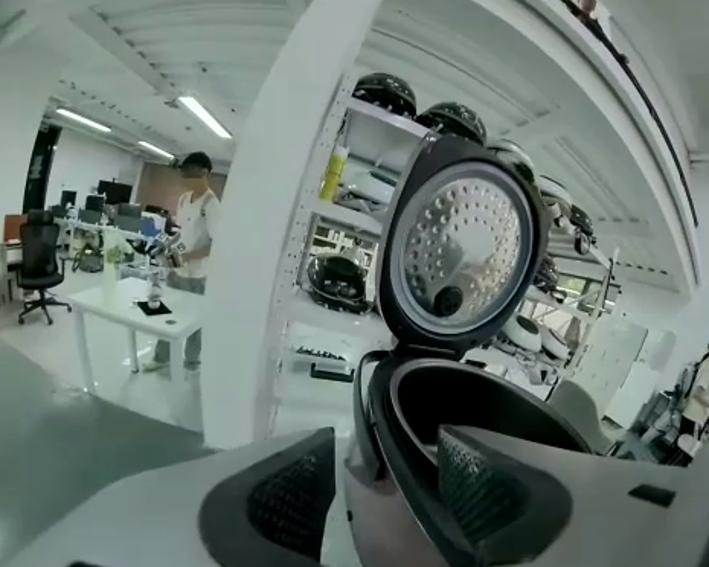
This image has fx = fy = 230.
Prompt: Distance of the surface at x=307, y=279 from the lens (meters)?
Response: 1.179 m

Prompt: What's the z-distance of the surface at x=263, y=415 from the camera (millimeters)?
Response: 963 mm

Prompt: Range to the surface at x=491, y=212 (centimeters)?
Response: 27.7 cm

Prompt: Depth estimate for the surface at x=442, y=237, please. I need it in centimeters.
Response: 27.7 cm

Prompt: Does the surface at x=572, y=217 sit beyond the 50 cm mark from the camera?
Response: yes

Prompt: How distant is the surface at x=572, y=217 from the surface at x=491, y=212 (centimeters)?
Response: 144.9 cm

